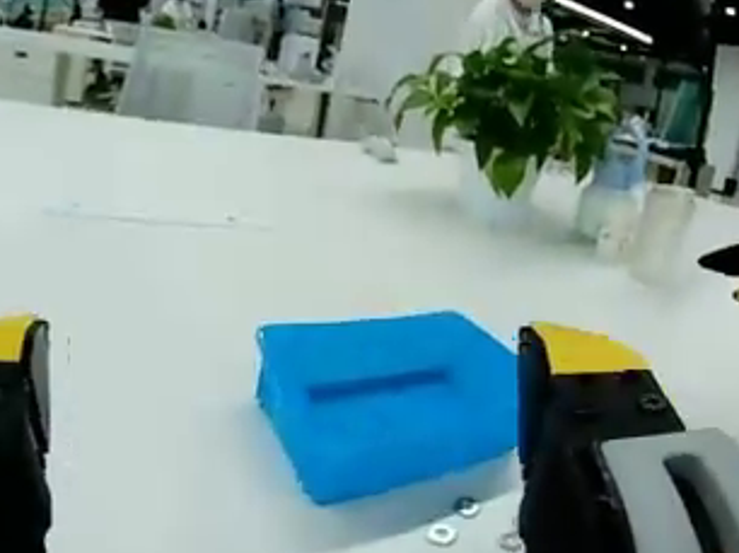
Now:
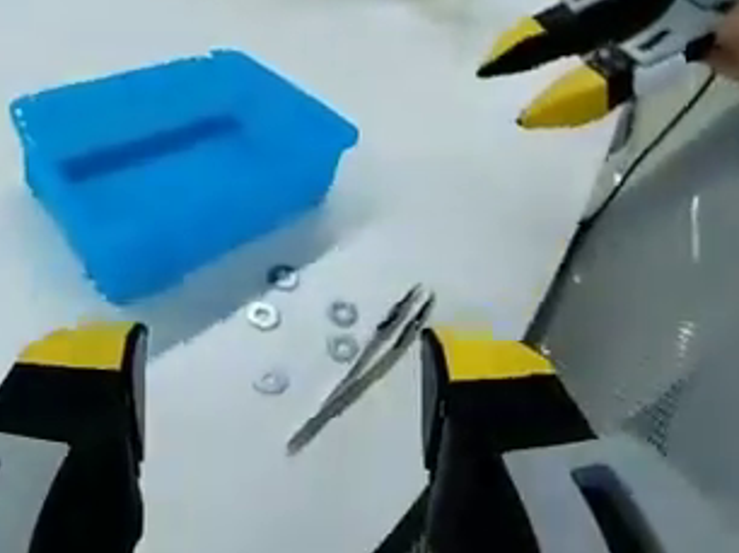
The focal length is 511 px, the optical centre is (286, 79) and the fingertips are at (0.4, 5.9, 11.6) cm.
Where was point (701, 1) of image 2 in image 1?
out of view
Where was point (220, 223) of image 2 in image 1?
[426, 455]
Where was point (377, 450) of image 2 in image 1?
out of view
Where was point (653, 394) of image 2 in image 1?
out of view
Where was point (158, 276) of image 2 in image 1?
[359, 490]
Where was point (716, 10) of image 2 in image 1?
out of view
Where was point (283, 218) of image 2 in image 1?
[479, 459]
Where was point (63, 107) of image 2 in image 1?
[304, 341]
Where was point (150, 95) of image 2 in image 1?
[379, 342]
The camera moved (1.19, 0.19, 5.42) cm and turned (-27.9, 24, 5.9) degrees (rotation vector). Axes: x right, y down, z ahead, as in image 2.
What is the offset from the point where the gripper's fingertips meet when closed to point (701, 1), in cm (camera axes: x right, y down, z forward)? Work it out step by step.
In image 1: out of view, so can't triangulate
Depth ≈ 20.7 cm
Right of the camera ≈ 22.5 cm
Down from the camera ≈ -4.3 cm
Offset = (right, down, depth) - fingertips = (22.5, -4.3, 20.7) - (0.4, 5.9, 11.6) = (22.1, -10.2, 9.1) cm
Is that point where the fingertips would close? no
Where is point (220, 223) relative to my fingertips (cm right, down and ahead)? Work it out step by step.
In image 1: (426, 455)
Lens distortion: too large to triangulate
Depth ≈ 23.6 cm
Right of the camera ≈ -3.1 cm
Down from the camera ≈ 6.9 cm
Offset = (right, down, depth) - fingertips = (-3.1, 6.9, 23.6) - (0.4, 5.9, 11.6) = (-3.5, 1.0, 12.0) cm
Is that point where the fingertips would close? no
